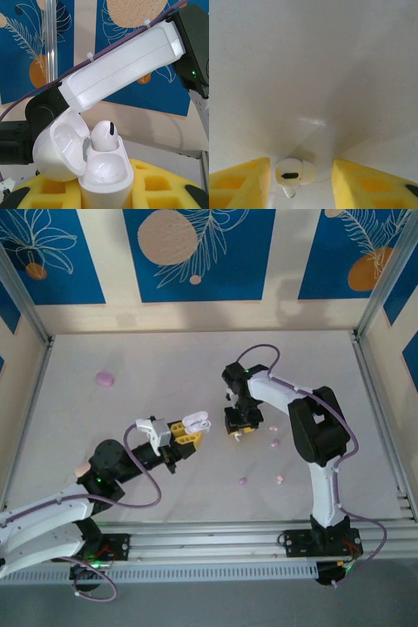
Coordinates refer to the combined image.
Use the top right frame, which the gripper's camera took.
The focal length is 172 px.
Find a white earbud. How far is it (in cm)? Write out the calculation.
Location: (291, 173)
Edges: (279, 184), (308, 162)
Apparent size = sqrt((308 - 279)**2 + (184 - 162)**2) = 36 px
Actual size ~ 1.9 cm
Depth = focal length * actual size / apparent size = 172 * 1.9 / 36 = 9.1 cm
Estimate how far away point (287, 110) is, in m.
0.083
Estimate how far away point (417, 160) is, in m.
0.089
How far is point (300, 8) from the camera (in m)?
0.061
